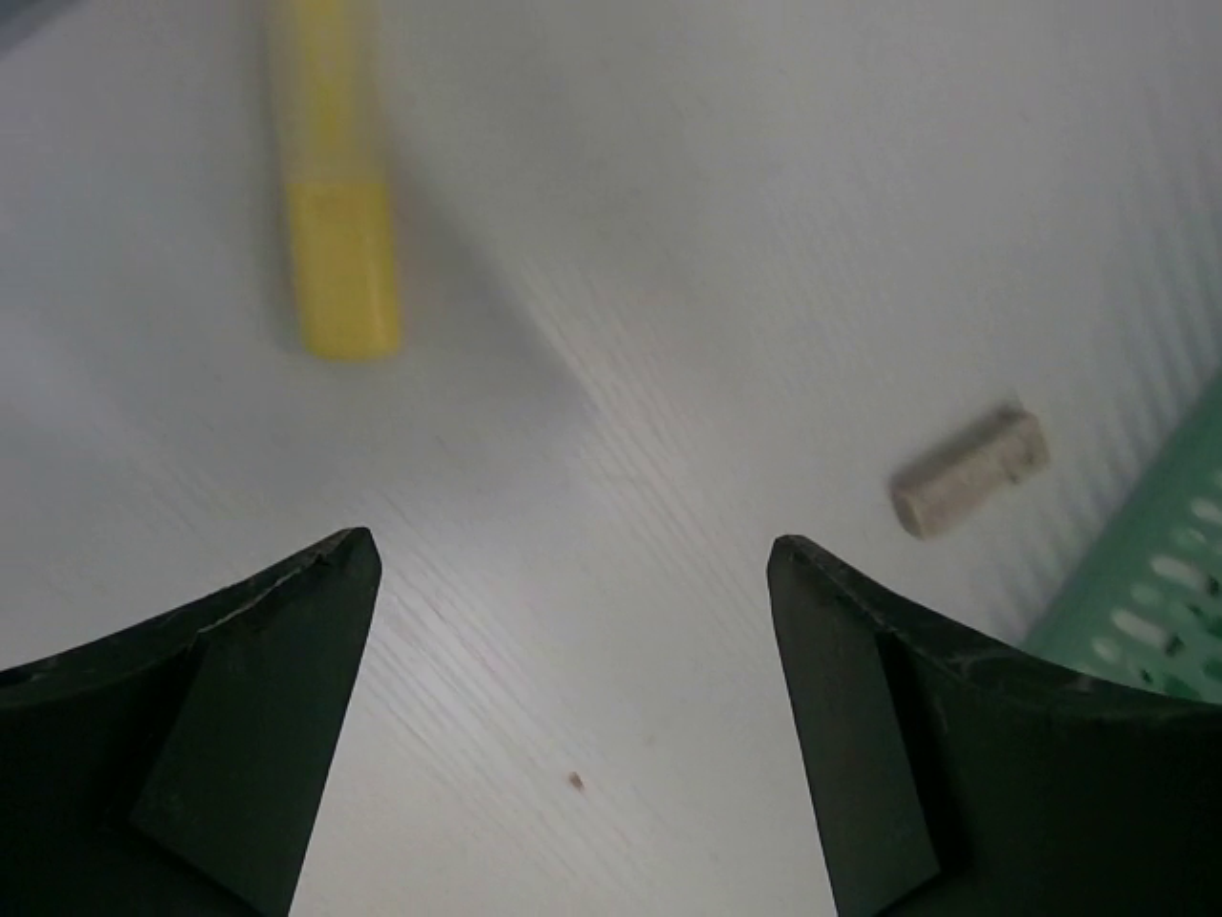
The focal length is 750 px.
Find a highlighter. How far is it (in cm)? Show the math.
Pixel: (333, 161)
Opposite edges: (285, 183), (386, 173)
Span in pixels = sqrt((386 - 285)**2 + (183 - 173)**2) = 101 px
True span ~ 2.3 cm
Distance = focal length * true span / span in pixels = 750 * 2.3 / 101 = 17.1 cm
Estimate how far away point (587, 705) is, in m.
0.248
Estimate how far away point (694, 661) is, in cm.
25.5
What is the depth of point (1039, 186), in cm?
23.8
